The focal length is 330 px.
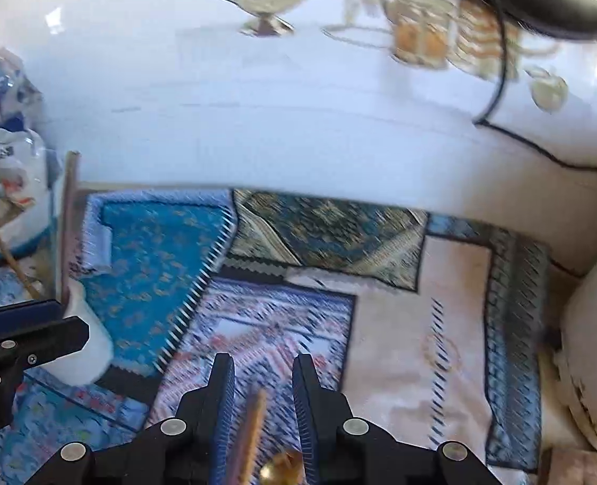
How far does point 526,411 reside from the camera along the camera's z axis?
26.1 centimetres

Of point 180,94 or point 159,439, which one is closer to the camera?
point 159,439

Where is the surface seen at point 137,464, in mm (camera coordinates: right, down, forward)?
(-35, 49, 54)

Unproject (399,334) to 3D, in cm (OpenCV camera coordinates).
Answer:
(11.0, 9.5, 33.1)

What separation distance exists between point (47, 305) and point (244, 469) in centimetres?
20.7

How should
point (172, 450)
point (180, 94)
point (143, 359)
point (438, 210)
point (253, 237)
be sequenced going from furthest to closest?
point (253, 237)
point (438, 210)
point (180, 94)
point (143, 359)
point (172, 450)

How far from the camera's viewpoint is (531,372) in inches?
11.55

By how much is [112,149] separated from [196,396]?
43.9cm

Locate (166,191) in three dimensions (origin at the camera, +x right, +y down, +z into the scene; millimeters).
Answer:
(-176, -73, 413)

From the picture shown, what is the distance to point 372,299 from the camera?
35.9 cm

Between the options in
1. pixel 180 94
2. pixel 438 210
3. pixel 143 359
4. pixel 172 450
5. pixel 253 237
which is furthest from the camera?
pixel 253 237

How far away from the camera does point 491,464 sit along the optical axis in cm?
22.2

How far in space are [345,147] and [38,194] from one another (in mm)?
405

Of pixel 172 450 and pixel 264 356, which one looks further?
pixel 264 356

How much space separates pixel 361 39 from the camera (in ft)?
0.85

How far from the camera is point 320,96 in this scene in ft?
1.03

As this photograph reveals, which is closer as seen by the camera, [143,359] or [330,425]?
[330,425]

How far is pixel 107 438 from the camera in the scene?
0.763 feet

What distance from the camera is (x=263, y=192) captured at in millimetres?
400

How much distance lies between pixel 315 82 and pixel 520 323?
352 millimetres

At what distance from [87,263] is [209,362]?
0.703 feet

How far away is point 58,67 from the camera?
0.31 meters

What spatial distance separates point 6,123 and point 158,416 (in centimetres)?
39.7
